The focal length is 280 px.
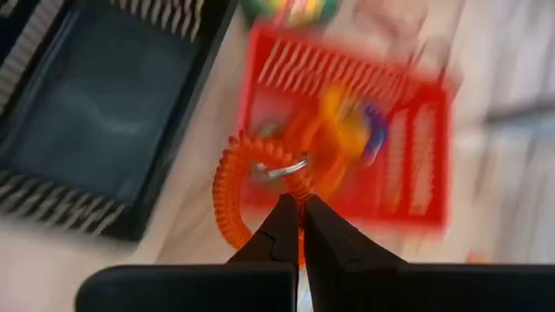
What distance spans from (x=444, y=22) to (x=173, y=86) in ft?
0.935

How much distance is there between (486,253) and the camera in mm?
281

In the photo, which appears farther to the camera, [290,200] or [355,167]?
[355,167]

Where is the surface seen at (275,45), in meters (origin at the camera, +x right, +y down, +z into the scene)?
(0.000, -0.071, 0.178)

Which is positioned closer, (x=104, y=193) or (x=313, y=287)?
(x=313, y=287)

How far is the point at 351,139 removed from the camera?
21.4cm

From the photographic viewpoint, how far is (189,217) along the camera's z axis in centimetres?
19.5

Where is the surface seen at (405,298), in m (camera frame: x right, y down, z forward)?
(0.018, 0.020, 0.039)

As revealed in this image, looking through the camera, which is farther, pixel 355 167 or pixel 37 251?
pixel 355 167

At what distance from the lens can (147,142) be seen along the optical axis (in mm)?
189

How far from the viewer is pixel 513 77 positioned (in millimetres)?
324

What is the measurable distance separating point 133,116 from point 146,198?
0.055m

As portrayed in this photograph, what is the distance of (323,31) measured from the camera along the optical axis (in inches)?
9.71

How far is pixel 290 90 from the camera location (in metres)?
0.224

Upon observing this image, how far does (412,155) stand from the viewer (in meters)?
0.217

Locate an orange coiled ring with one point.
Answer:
(231, 187)

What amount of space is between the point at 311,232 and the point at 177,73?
165mm

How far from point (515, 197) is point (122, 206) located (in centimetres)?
38.0
